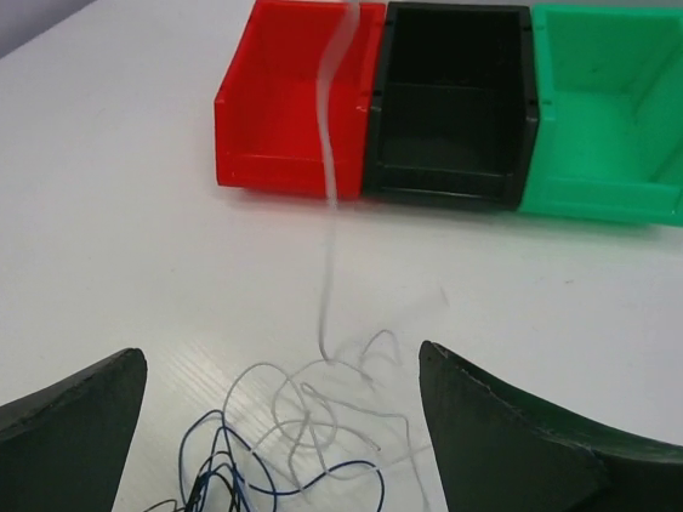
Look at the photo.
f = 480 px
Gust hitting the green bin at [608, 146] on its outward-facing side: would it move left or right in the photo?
left
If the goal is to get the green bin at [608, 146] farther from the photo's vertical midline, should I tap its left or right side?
left
